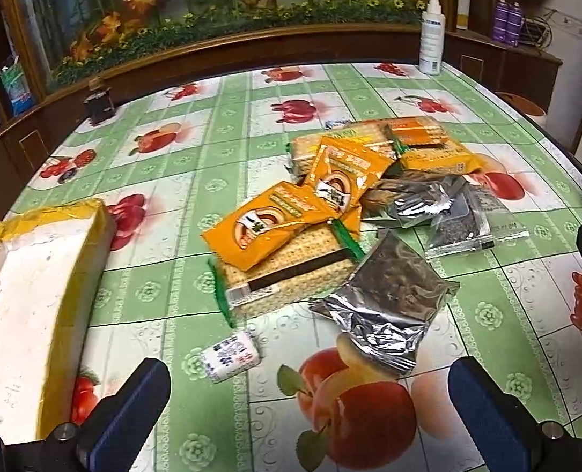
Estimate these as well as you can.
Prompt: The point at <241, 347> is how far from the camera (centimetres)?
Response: 18.7

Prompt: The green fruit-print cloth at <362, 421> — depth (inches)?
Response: 6.3

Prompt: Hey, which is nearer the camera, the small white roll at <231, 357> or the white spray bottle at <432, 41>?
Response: small white roll

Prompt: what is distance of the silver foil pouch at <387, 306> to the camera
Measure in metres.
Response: 0.186

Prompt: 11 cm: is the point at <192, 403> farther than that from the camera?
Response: Yes.

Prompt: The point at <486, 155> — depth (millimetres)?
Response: 343

